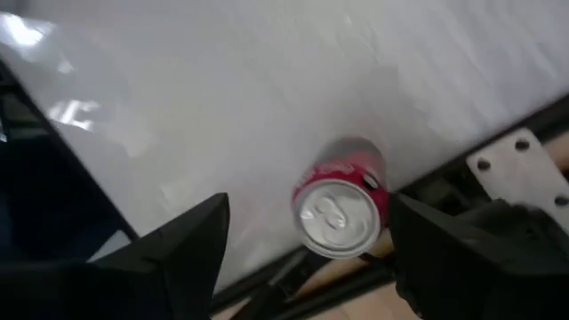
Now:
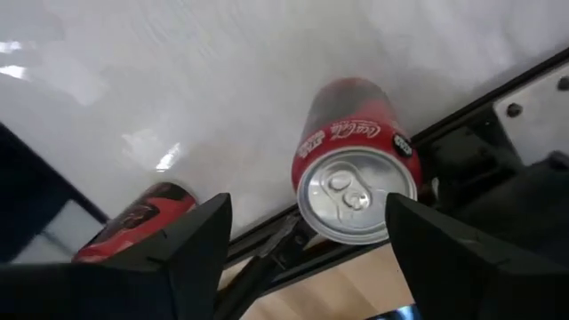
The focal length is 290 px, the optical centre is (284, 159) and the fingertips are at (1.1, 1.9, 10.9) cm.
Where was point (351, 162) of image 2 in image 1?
[332, 192]
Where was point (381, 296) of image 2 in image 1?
out of view
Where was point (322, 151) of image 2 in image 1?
[311, 183]
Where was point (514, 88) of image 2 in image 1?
[481, 147]
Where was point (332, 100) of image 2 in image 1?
[330, 150]
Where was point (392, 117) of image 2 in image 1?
[372, 165]
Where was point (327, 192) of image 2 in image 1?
[315, 214]
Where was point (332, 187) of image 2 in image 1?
[318, 210]
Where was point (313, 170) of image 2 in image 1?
[305, 198]
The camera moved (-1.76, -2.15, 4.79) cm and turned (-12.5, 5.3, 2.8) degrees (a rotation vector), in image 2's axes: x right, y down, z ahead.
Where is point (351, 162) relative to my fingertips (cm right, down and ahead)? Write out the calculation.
Same point in image 1: (332, 192)
Lens distortion: small
With the camera's turn undone = (332, 192) rotated by (12.5, -5.3, -2.8) degrees = (305, 127)
Disparity in x = 305 - 351 = -46 px
Pixels from centre = 305 - 284 = 21 px
Depth = (focal length · move right - pixels from centre · move ahead) / disparity = (290 · (-1.76) - 21 · 4.79) / (-46) = (-510.4 - 100.59) / (-46) = -610.99 / (-46) = 13.3 cm
Right of the camera = (x - centre x) · depth / focal length = (351 - 284) · 13.3 / 290 = 3.1 cm
Down from the camera = (y - centre y) · depth / focal length = (162 - 159) · 13.3 / 290 = 0.1 cm
Offset = (right, down, depth) - fingertips = (3.1, 0.1, 13.3) - (1.1, 1.9, 10.9) = (2.0, -1.8, 2.4) cm
Between the fingers? no
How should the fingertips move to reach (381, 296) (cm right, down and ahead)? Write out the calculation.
Same point in image 1: out of view, so can't triangulate
Depth ≈ 29.8 cm
Right of the camera ≈ 10.1 cm
Down from the camera ≈ 14.2 cm
Offset = (right, down, depth) - fingertips = (10.1, 14.2, 29.8) - (1.1, 1.9, 10.9) = (9.0, 12.3, 18.9) cm
Between the fingers? no
